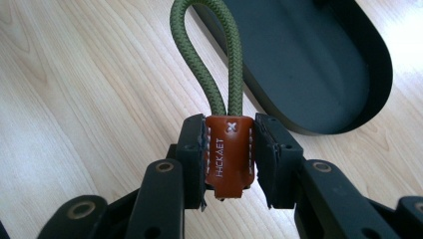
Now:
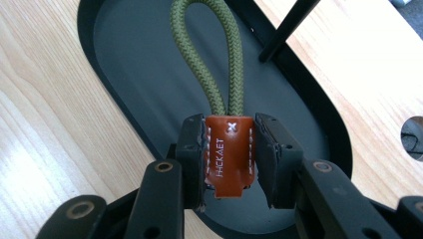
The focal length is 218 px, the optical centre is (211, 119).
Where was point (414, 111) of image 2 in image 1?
out of view
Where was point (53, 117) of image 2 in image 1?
[153, 33]
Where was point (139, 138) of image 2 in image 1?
[219, 55]
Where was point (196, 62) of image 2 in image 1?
moved
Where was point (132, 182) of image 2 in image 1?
hidden
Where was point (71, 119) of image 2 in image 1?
[167, 36]
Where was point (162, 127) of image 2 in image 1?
hidden
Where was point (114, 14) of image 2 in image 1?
out of view
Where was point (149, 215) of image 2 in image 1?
on the gripper
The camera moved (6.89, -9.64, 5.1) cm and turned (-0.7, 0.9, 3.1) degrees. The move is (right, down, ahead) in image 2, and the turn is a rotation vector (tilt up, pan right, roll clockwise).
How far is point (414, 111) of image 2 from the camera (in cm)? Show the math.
Same point in image 1: out of view, so can't triangulate
Depth by eye ≈ 23.4 cm
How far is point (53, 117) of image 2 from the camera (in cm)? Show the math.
Same point in image 1: (153, 33)
Lens distortion: small
Corrected for the turn = (153, 33) rotated by (0.7, -0.9, -3.1) degrees = (144, 33)
Shift in x = 144 - 53 = 91 px
Pixels from centre = 144 - 211 = -67 px
Depth = (focal length · move right - pixels from centre · move ahead) / shift = (218 · 6.89 - (-67) · 5.1) / 91 = (1502.02 - (-341.7)) / 91 = 1843.72 / 91 = 20.3 cm
